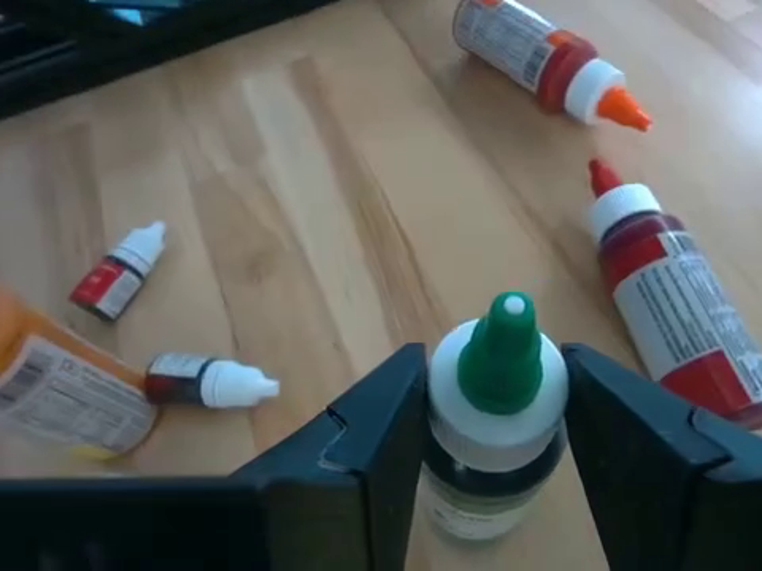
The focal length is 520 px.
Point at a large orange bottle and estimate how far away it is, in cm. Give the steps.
Position in the image: (35, 381)
Endpoints: (27, 434), (60, 325)
Apparent span = √((60 - 27)² + (434 - 325)²) = 114 px
Actual span ≈ 3.4 cm
Distance = focal length × actual span / apparent span = 520 × 3.4 / 114 = 15.5 cm
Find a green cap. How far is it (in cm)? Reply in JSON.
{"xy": [500, 356], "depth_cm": 8.6}
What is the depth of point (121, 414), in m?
0.179
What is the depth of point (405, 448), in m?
0.079
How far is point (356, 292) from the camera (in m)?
0.220
